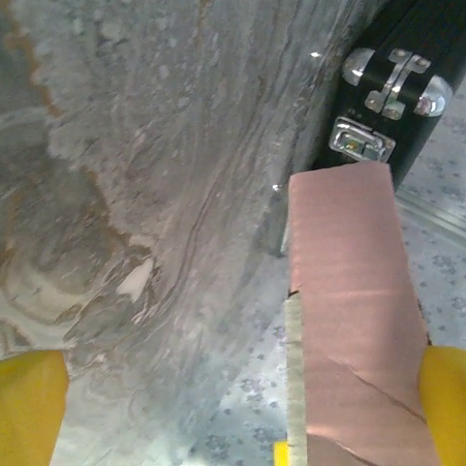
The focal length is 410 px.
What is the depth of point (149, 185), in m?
0.128
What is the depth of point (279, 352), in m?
0.778
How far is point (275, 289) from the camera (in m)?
0.526
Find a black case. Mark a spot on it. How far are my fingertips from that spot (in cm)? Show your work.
Where the fingertips would meet: pixel (240, 371), depth ≈ 9.3 cm
Black case: pixel (437, 21), depth ≈ 24.7 cm
Ahead = object depth - fingertip depth = 24.7 - 9.3 = 15.4 cm
Right of the fingertips ≈ 12.4 cm
Down from the fingertips ≈ -15.6 cm
Distance = sqrt(ahead^2 + right^2 + down^2) = sqrt(15.4^2 + 12.4^2 + (-15.6)^2) = 25.2 cm
